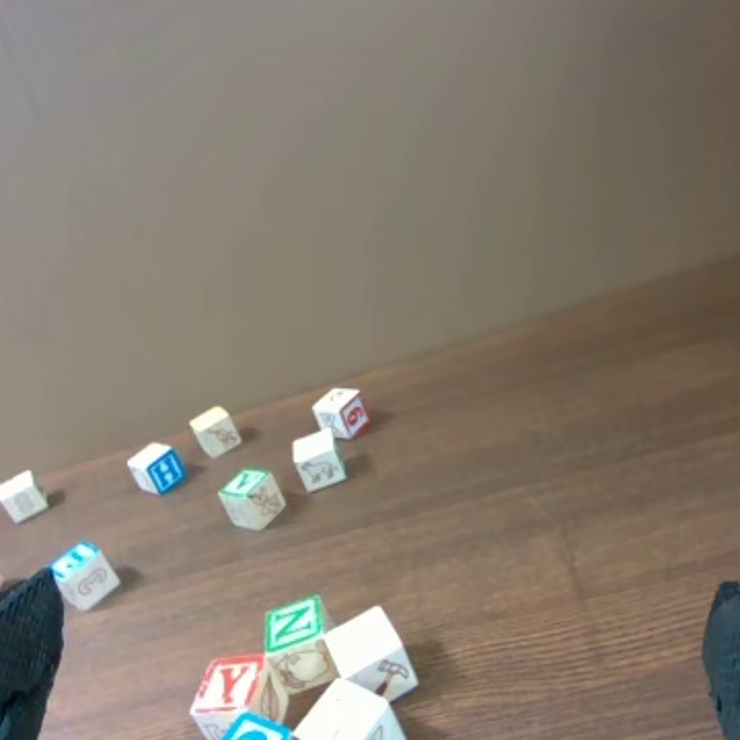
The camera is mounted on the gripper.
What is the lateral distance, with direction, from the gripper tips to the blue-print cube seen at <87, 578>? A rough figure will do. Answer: 20cm to the left
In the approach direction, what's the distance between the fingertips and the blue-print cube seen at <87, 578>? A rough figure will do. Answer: about 27cm
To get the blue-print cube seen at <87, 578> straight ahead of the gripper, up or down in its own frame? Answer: down
